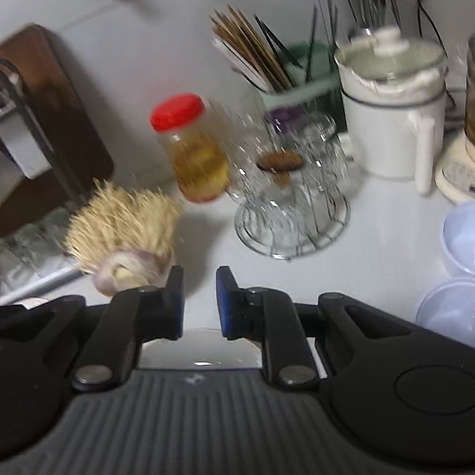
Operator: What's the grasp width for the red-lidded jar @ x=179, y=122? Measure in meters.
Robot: The estimated width of the red-lidded jar @ x=179, y=122 is 0.080 m.
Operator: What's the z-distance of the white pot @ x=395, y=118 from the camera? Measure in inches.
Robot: The camera sees the white pot @ x=395, y=118 at a depth of 15.9 in.
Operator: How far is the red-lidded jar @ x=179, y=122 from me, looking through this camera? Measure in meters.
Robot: The z-distance from the camera to the red-lidded jar @ x=179, y=122 is 0.528 m.
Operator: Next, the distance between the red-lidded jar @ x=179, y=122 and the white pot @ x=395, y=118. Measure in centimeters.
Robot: The straight-line distance between the red-lidded jar @ x=179, y=122 and the white pot @ x=395, y=118 is 31.9 cm.
